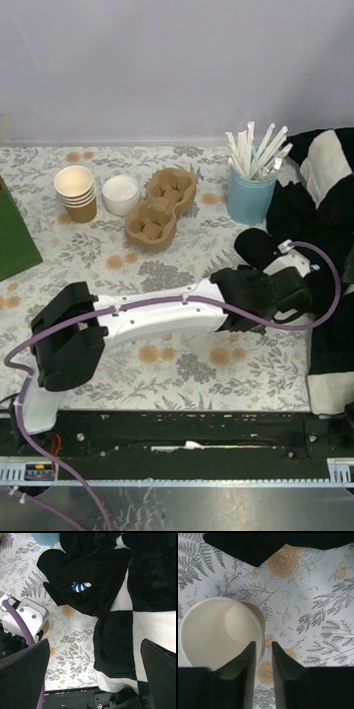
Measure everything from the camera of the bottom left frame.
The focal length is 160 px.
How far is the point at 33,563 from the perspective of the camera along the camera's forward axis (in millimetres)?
511

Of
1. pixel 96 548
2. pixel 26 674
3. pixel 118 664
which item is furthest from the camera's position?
pixel 96 548

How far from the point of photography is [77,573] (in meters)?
0.361

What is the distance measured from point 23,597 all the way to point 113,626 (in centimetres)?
32.4

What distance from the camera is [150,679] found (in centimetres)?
12.0

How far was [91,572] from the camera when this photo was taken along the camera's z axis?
32.9 centimetres

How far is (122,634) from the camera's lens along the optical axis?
30.9 centimetres

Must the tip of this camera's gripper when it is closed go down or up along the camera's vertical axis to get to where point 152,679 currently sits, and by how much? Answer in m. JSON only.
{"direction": "down", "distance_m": 0.024}

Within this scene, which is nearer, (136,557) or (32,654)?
(32,654)

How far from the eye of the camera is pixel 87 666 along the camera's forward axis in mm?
463

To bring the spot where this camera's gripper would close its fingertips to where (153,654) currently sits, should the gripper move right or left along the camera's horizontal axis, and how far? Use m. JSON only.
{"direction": "right", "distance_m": 0.042}

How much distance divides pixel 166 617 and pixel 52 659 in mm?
347

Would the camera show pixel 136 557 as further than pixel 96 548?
No

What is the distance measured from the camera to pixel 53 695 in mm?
474

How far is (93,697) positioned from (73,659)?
12.5cm

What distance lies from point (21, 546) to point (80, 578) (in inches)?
11.47

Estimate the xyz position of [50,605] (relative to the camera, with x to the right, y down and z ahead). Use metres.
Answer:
(-0.114, -0.049, 0.493)

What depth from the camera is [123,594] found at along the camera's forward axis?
0.302 meters

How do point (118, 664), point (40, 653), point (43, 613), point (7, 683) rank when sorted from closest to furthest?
point (7, 683)
point (40, 653)
point (43, 613)
point (118, 664)

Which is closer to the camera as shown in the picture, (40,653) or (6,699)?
(6,699)

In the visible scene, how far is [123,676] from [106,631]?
0.106 m

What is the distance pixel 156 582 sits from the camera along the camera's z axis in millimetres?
267

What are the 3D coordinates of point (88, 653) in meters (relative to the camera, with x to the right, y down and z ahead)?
(0.003, 0.096, 0.464)

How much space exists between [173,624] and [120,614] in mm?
96

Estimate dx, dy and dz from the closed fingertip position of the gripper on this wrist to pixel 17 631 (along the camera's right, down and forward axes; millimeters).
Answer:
(-119, -4, 108)

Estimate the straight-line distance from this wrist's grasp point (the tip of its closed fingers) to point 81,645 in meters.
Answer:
0.326

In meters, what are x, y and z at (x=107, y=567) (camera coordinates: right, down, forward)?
(0.039, -0.107, 0.314)
